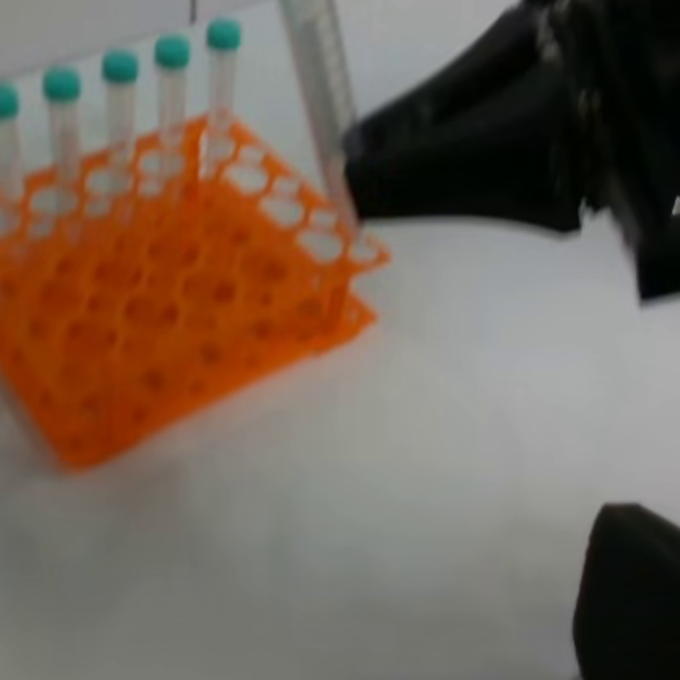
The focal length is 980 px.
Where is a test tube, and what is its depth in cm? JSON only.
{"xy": [117, 64], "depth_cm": 56.0}
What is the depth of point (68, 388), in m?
0.431
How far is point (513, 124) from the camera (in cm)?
30.5
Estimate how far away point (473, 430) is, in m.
0.509
